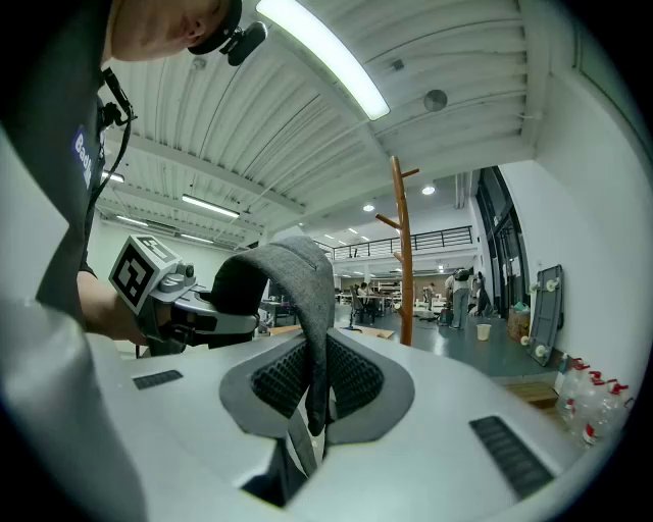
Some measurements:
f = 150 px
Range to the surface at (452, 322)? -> 2736 mm
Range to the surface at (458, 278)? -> 2791 mm
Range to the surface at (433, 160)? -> 1572 mm
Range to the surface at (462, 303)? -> 2623 mm
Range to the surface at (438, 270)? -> 5578 mm
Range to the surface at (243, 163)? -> 1930 mm
